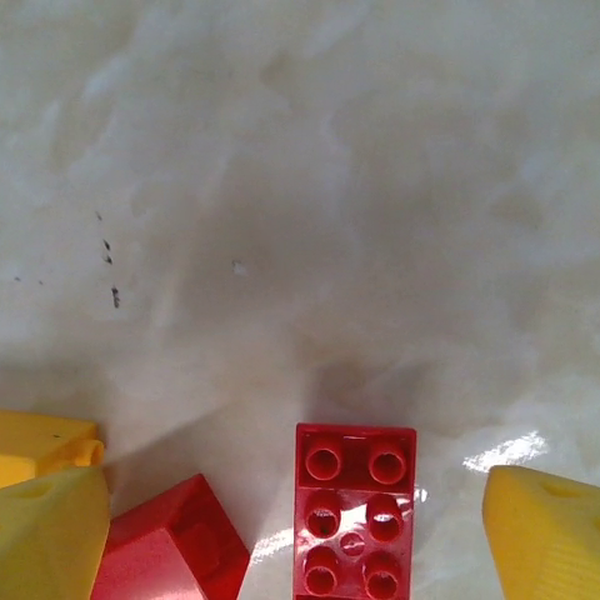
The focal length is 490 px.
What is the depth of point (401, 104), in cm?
13.9
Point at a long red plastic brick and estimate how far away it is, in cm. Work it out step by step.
Pixel: (356, 471)
Edges: (295, 511), (413, 515)
Size in the image = sqrt((413 - 295)^2 + (515 - 511)^2) = 118 px
Actual size ≈ 3.1 cm
Depth = focal length * actual size / size in the image = 490 * 3.1 / 118 = 12.9 cm
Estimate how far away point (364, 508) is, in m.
0.13
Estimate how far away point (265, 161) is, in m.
0.14
